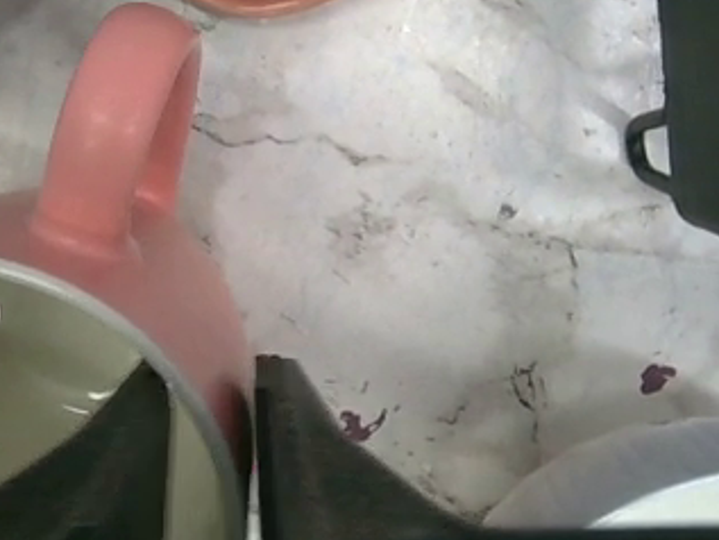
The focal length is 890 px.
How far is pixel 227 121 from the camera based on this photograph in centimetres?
21.1

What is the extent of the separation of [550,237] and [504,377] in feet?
0.13

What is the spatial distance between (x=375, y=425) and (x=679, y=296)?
84mm

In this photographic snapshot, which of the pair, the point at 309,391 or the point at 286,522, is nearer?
the point at 286,522

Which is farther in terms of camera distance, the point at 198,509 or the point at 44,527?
the point at 198,509

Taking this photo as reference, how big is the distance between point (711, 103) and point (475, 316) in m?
0.08

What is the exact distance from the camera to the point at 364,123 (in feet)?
0.70

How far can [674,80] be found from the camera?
0.19 meters

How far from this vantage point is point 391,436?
0.24 meters

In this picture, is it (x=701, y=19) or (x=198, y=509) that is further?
(x=701, y=19)

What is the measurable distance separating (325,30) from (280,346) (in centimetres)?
7.9

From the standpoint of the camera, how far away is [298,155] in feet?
0.71

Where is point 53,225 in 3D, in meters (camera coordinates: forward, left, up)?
(0.122, 0.043, 0.006)

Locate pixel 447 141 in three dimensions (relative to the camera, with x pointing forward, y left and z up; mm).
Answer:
(218, -21, 31)

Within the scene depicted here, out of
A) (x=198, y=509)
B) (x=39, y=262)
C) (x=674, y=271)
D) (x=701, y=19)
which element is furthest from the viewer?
(x=674, y=271)

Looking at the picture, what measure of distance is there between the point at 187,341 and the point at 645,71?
14.2 cm

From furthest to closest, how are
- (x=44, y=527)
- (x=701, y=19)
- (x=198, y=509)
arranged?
1. (x=701, y=19)
2. (x=198, y=509)
3. (x=44, y=527)

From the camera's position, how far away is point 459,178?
221 mm

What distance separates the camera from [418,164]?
0.22 metres

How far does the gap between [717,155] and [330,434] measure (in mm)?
106

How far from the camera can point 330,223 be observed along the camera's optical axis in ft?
0.72

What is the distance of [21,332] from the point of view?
18.6 centimetres

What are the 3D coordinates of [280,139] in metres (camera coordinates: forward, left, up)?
(0.214, 0.019, 0.031)
